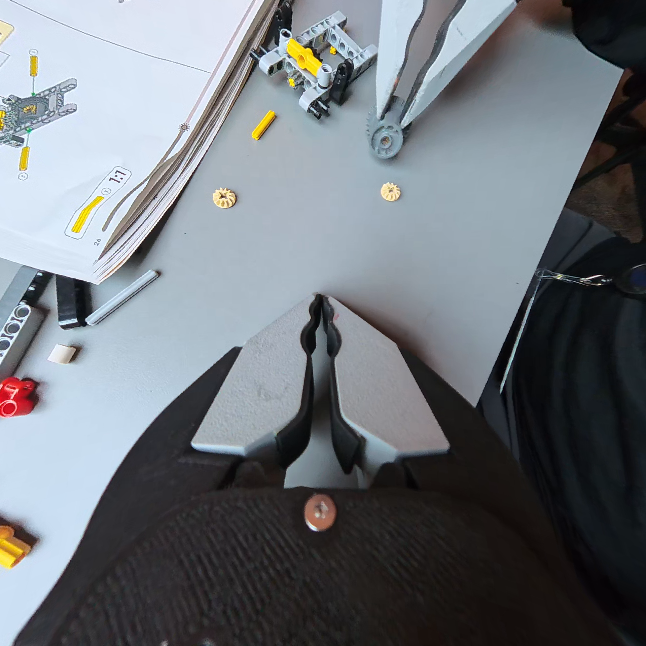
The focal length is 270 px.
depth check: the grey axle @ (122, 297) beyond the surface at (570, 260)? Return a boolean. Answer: false
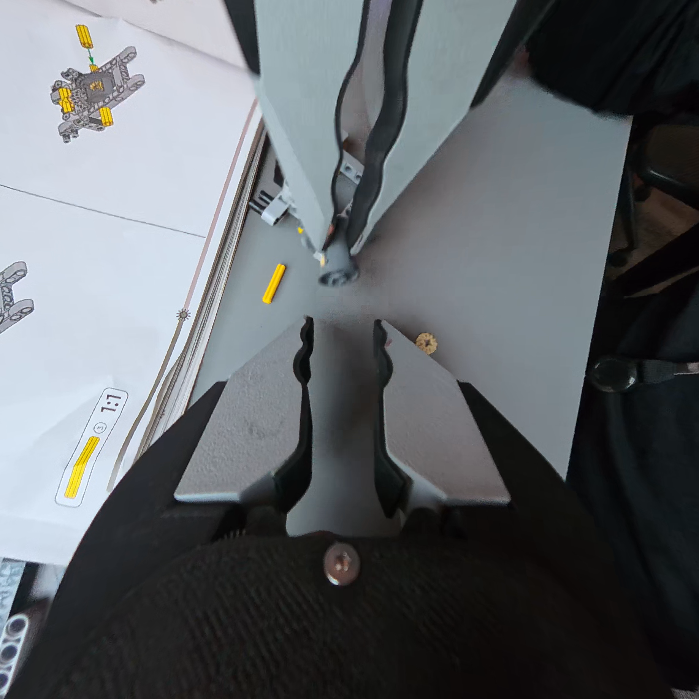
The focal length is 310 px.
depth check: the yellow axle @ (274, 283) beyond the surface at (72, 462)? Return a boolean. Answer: true
